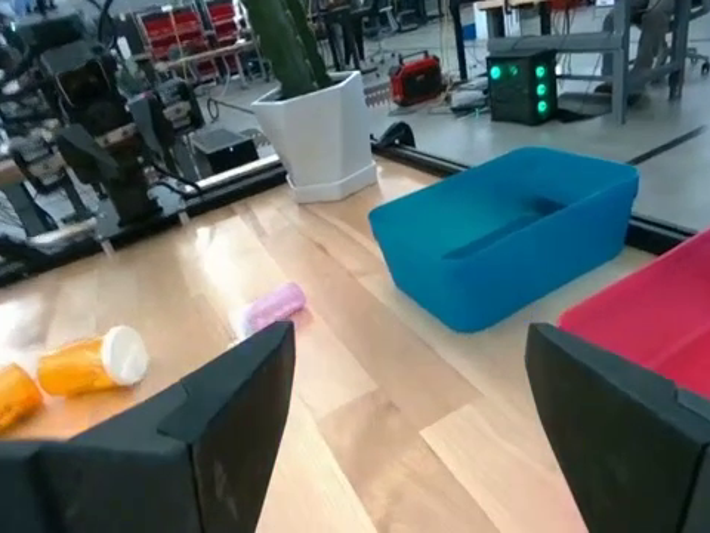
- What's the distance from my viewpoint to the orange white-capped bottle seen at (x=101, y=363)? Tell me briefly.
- The camera is separated from the orange white-capped bottle seen at (x=101, y=363) by 36.2 centimeters.
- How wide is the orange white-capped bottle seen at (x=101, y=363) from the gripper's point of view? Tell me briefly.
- To grasp the orange white-capped bottle seen at (x=101, y=363), the gripper must open about 4.1 centimeters.
